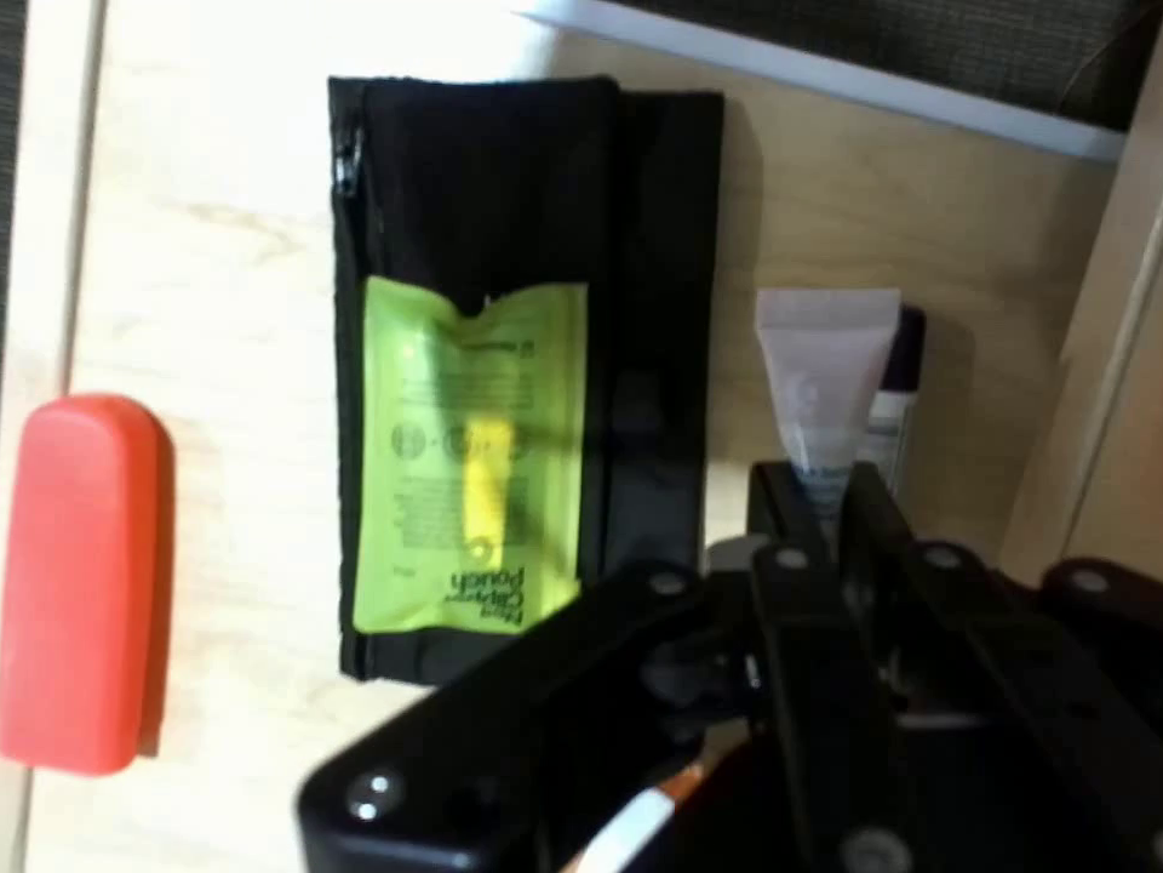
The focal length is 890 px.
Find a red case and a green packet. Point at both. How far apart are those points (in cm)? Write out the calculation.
Red case: pixel (74, 582), depth ≈ 26.1 cm
Green packet: pixel (474, 462), depth ≈ 23.7 cm
Gap across the image ≈ 12.7 cm
Depth gap = 26.1 − 23.7 = 2.4 cm
Straight-line distance = √(gap across the image² + depth gap²) = √(12.7² + 2.4²) = 12.9 cm
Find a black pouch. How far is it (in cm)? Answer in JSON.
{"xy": [662, 217], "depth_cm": 23.5}
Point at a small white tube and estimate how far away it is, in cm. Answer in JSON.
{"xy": [823, 365], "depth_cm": 16.4}
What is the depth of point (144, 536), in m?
0.265
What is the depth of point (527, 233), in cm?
23.4
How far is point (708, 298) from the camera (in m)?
0.241
